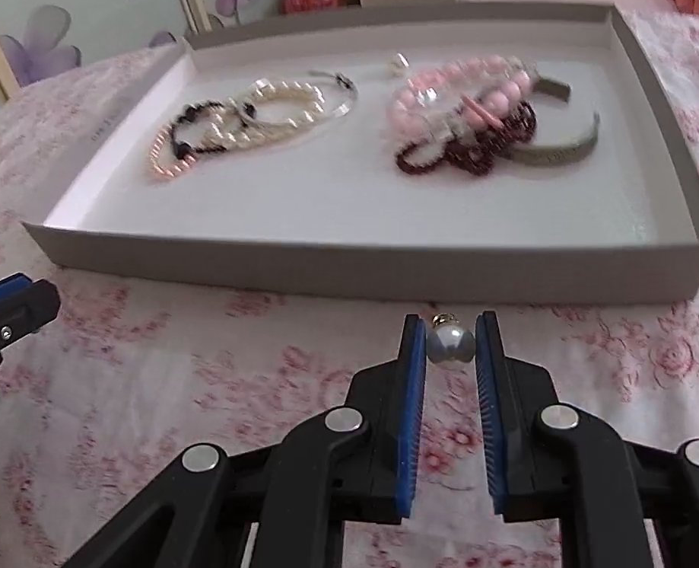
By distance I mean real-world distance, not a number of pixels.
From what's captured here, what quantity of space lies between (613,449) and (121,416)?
17.8 cm

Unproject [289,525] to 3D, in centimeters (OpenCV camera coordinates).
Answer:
(-1.0, 3.5, 6.2)

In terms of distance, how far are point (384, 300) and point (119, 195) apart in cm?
19.1

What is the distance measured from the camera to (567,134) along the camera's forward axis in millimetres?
203

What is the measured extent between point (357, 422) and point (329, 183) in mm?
159

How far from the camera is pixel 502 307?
0.528ft

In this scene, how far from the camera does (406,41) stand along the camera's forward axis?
282 millimetres

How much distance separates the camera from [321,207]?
21.4cm

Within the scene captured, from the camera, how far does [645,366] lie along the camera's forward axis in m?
0.132

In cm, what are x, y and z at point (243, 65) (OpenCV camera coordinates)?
(-8.7, -16.0, 32.4)

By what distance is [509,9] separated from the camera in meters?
0.249

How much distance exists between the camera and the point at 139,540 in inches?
2.44

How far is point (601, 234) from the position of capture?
0.545 ft

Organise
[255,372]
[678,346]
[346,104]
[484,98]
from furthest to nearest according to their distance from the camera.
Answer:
[346,104], [484,98], [255,372], [678,346]

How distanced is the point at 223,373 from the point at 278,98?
0.183m

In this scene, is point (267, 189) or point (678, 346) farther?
point (267, 189)

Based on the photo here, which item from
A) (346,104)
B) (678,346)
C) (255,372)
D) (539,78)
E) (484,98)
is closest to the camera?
(678,346)

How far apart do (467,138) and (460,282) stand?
87mm

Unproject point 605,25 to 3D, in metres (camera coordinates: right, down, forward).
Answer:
(0.157, -0.161, 0.230)

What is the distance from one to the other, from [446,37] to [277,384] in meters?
0.238

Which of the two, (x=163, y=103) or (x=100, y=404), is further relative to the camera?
(x=163, y=103)

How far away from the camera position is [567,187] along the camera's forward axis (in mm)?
184

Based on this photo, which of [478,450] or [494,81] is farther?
[494,81]
